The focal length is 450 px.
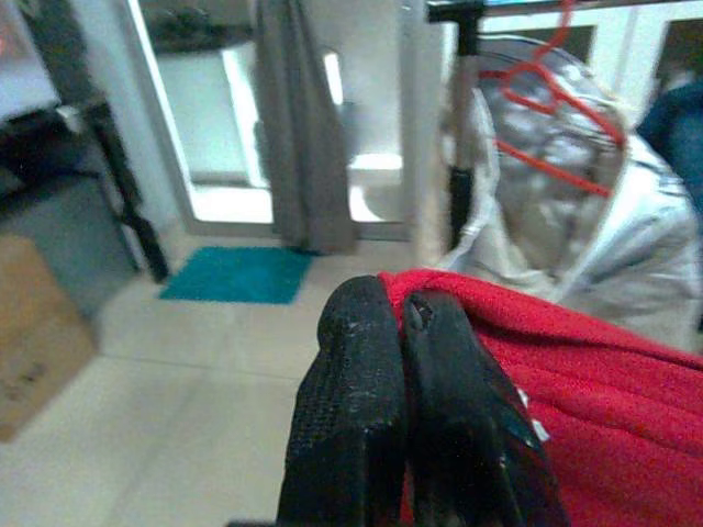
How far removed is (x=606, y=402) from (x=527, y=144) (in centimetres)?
41.8

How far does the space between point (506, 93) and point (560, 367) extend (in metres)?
0.436

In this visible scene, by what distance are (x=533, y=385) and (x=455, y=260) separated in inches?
14.68

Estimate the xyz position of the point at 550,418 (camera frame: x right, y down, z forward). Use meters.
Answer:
(0.039, 0.032, 0.091)

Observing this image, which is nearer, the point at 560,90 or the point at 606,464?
the point at 606,464

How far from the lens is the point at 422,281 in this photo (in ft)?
0.293

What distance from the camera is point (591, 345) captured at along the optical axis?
0.315 feet

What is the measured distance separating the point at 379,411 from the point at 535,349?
50 mm

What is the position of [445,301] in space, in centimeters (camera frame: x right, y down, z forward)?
(1.6, 0.7, 8.2)

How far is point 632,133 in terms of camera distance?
1.221 feet

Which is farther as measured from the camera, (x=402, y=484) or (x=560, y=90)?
(x=560, y=90)

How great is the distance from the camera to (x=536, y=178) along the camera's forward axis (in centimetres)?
45.0

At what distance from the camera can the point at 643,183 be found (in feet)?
1.113

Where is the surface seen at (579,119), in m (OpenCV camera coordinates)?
(0.207, -0.135, 0.421)

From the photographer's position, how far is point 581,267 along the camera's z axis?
363 mm

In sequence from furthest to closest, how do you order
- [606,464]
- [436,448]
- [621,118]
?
1. [621,118]
2. [606,464]
3. [436,448]

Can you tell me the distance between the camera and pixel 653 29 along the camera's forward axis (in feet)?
2.858

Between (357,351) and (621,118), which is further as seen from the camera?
(621,118)

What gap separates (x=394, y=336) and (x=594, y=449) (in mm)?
51

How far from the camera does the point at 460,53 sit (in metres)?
0.426

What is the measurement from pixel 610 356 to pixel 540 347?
0.051ft

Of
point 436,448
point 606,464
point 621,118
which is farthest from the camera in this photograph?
point 621,118

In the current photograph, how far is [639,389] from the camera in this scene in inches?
3.69
